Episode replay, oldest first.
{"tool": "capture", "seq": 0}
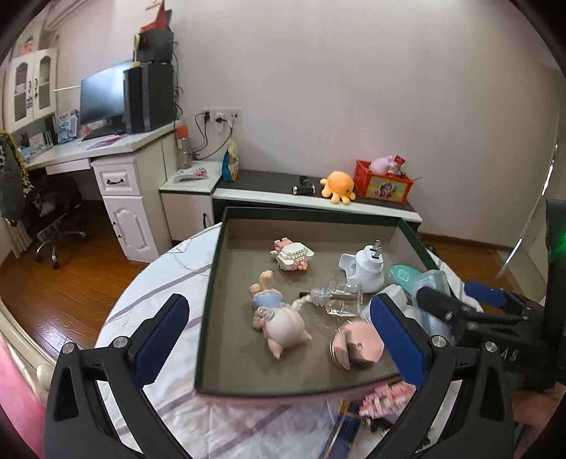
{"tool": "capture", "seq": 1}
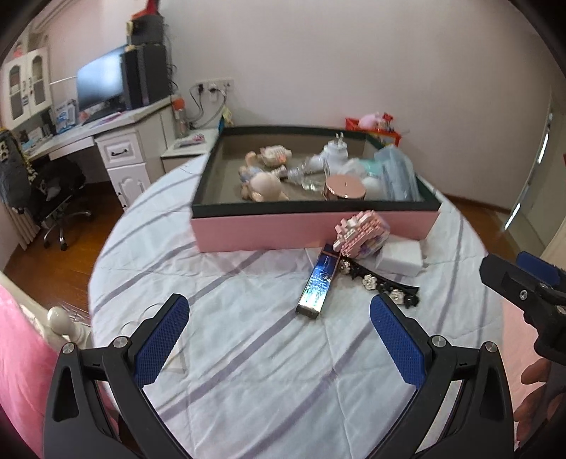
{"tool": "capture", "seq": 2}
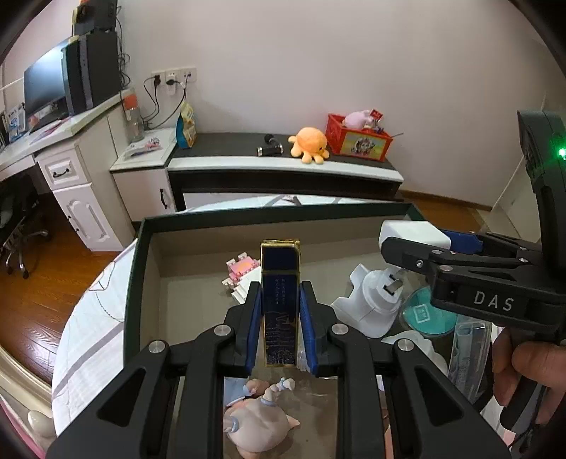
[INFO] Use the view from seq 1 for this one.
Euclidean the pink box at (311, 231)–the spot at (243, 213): 6.9 centimetres.
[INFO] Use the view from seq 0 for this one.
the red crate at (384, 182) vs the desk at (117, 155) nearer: The desk.
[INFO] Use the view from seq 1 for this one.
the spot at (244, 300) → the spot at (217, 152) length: 23.5 centimetres.
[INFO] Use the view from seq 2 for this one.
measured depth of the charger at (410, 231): 13.1 centimetres.
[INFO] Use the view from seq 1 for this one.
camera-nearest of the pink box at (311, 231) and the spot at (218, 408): The spot at (218, 408).
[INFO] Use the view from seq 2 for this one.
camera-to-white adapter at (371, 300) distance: 13.7 centimetres.
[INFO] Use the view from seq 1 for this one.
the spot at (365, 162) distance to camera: 26.4 centimetres.
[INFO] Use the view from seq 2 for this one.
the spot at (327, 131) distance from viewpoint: 113.6 centimetres.
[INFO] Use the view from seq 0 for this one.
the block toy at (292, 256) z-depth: 26.9 centimetres.
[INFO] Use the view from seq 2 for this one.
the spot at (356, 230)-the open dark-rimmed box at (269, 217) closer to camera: The open dark-rimmed box at (269, 217).
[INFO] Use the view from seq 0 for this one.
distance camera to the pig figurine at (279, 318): 18.5 centimetres.
